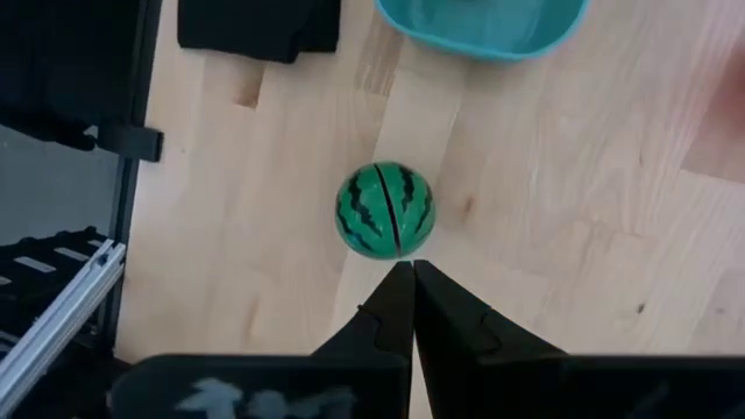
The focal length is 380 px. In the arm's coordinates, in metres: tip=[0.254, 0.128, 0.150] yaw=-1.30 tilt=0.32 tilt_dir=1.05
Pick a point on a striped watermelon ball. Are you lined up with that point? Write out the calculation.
Striped watermelon ball: at (384, 197)
Spot straight below the gripper: (438, 215)
Error right in the picture ≈ -0.029 m
Error up in the picture ≈ 0.012 m
Picture right, in the arm's axes = (cos(yaw), sin(yaw)) = (cos(-1.30), sin(-1.30)) = (0.267, -0.964)
Picture up, in the arm's axes = (-sin(yaw), cos(yaw)) = (0.964, 0.267)
Move = error right × picture right + error up × picture up = -0.029 × (0.267, -0.964) + 0.012 × (0.964, 0.267) = (0.004, 0.031) m
Goal = tip + move = (0.254, 0.128) + (0.004, 0.031) = (0.258, 0.159) m
Distance to move = √(0.004² + 0.031²) = 0.031 m
Lined up (within 0.02 m)? 0.031 ≥ 0.02, so no
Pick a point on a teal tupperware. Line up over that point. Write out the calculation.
Teal tupperware: at (490, 29)
Spot straight below the gripper: (438, 215)
Error right in the picture ≈ 0.028 m
Error up in the picture ≈ 0.115 m
Picture right, in the arm's axes = (cos(yaw), sin(yaw)) = (cos(-1.30), sin(-1.30)) = (0.267, -0.964)
Picture up, in the arm's axes = (-sin(yaw), cos(yaw)) = (0.964, 0.267)
Move = error right × picture right + error up × picture up = 0.028 × (0.267, -0.964) + 0.115 × (0.964, 0.267) = (0.118, 0.004) m
Goal = tip + move = (0.254, 0.128) + (0.118, 0.004) = (0.372, 0.132) m
Distance to move = √(0.118² + 0.004²) = 0.118 m
Lined up already (within 0.02 m)? 0.118 ≥ 0.02, so no
